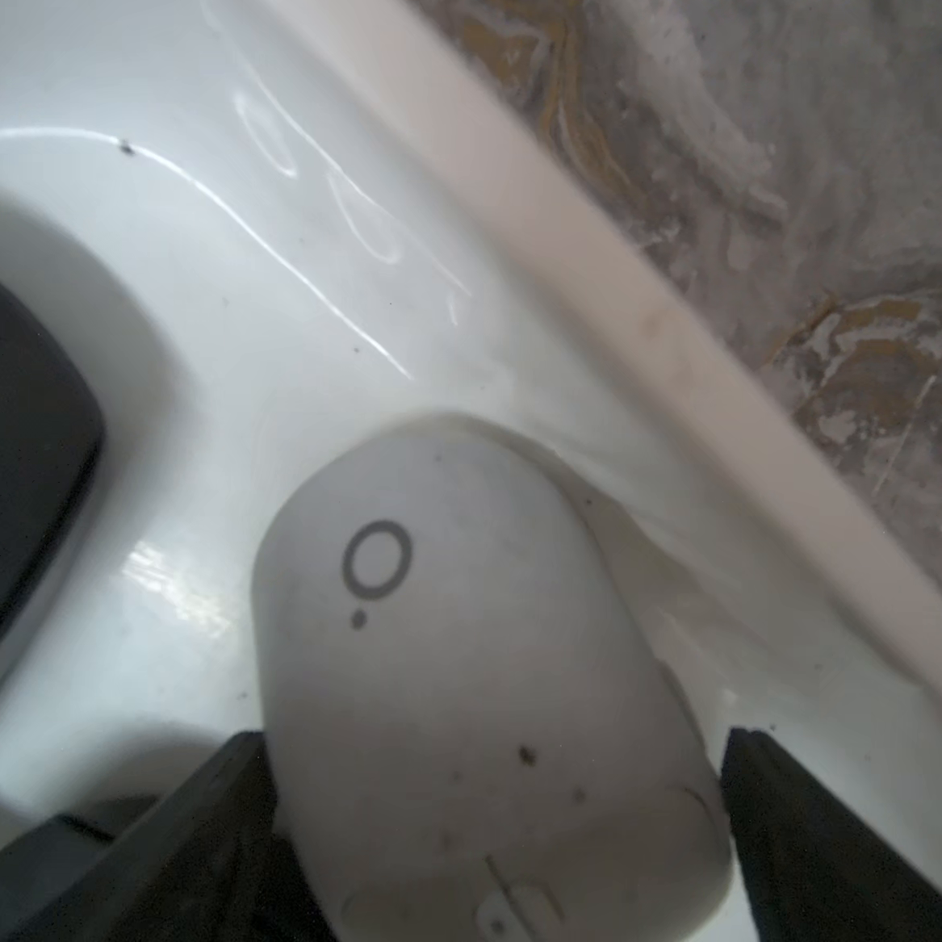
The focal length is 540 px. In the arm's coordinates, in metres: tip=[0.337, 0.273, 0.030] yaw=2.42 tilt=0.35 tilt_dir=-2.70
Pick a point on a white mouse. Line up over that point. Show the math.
White mouse: at (500, 782)
Spot straight below the gripper: (507, 759)
Gap right in the image ≈ -0.004 m
Gap up in the image ≈ 0.012 m, after correcting for the viewing angle (in raw pixels, the point is below the landing spot)
Image right, in the arm's axes = (cos(yaw), sin(yaw)) = (cos(2.42), sin(2.42)) = (-0.751, 0.661)
Image up, in the arm's axes = (-sin(yaw), cos(yaw)) = (-0.661, -0.751)
Move = gap right * image right + gap up * image up = -0.004 * (-0.751, 0.661) + 0.012 * (-0.661, -0.751) = (-0.005, -0.012) m
Goal = tip + move = (0.337, 0.273) + (-0.005, -0.012) = (0.332, 0.261) m
Distance to move = sqrt((-0.005)^2 + (-0.012)^2) = 0.013 m
Already lined up (within 0.02 m)? 0.013 < 0.02, so yes
